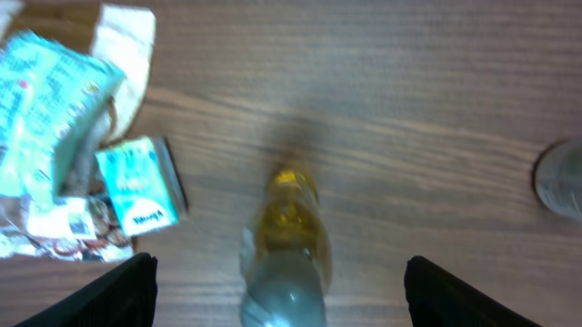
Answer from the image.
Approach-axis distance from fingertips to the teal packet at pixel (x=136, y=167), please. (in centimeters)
14.3
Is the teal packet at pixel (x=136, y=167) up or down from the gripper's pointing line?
down
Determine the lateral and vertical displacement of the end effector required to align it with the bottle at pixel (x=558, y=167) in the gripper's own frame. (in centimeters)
21.0 right; 2.7 down
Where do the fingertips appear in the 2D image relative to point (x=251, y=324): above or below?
above
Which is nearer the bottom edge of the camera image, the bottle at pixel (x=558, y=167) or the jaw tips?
the jaw tips
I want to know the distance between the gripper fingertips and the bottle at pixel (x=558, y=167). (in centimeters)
25.1
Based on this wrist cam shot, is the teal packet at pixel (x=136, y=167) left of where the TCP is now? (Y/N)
Y
